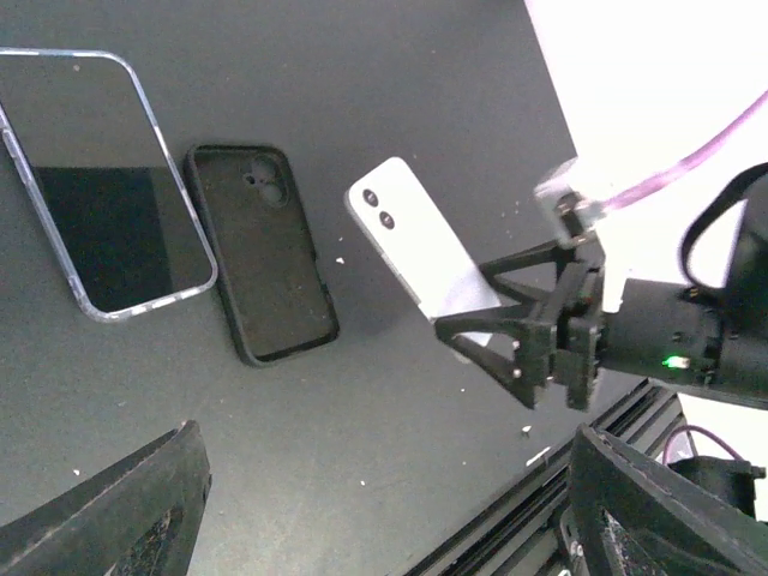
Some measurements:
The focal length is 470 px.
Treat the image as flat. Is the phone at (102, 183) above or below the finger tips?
Above

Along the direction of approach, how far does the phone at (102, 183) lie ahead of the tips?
~18.3 cm

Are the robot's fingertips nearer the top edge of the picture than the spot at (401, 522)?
Yes

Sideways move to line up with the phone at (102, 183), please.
Left: 15.9 cm

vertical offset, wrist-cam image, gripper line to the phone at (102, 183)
Up: 1.5 cm

